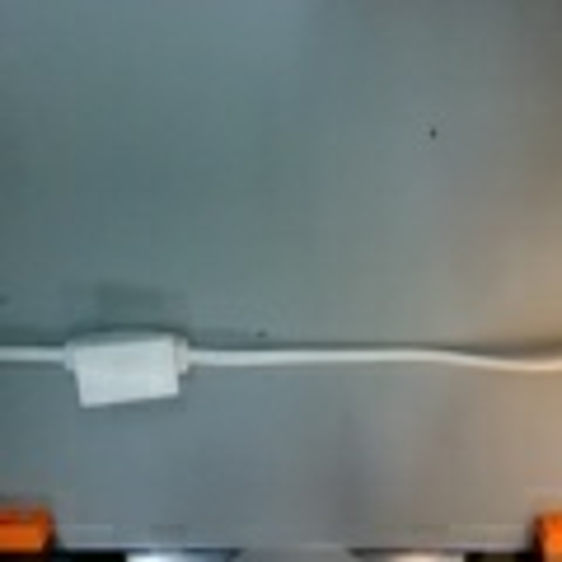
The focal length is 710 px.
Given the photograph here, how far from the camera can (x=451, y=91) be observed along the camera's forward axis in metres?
0.302

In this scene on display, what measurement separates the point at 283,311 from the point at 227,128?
89 millimetres

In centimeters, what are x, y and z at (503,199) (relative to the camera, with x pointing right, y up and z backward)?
(9.0, 4.7, -32.1)

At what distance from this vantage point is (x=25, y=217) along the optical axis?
12.67 inches

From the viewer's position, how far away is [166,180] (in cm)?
31.6

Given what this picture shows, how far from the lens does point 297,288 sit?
337 mm

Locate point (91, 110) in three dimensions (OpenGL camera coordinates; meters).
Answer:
(-0.090, 0.082, -0.304)

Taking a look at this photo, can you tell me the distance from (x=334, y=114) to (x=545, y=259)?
0.119 metres

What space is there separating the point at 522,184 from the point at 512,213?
0.013 metres

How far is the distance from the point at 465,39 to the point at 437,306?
0.119 m

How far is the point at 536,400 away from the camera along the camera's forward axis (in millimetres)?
361

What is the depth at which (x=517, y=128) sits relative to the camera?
308 mm

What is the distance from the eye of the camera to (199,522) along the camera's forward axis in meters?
0.389

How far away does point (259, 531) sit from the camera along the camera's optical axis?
0.392m

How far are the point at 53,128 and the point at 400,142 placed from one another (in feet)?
0.490

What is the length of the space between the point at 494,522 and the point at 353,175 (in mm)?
208

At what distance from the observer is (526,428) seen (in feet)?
1.206

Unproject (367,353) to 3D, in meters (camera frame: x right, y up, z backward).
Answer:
(0.032, -0.025, -0.350)
